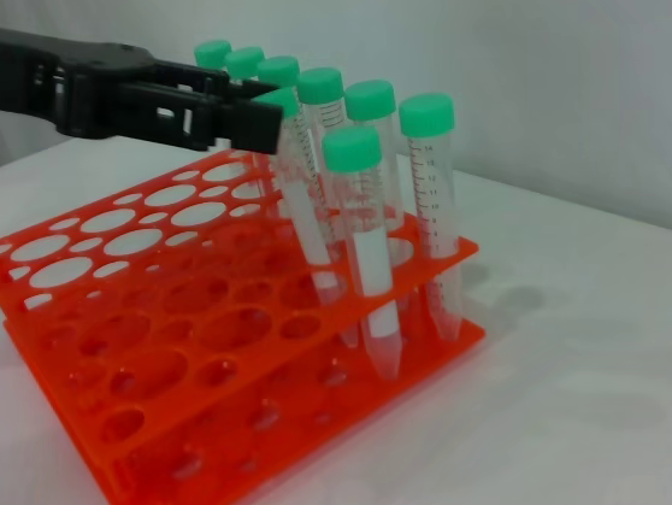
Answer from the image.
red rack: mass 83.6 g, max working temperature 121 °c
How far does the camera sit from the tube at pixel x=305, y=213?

Around 30.6 centimetres

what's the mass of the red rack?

the red rack's mass is 83.6 g.

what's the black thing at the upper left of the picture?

a robot gripper

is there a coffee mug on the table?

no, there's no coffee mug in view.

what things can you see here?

i can see a red rack, clear tubes with green caps, a black gripper and a white surface.

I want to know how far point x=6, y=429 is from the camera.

Around 33.4 centimetres

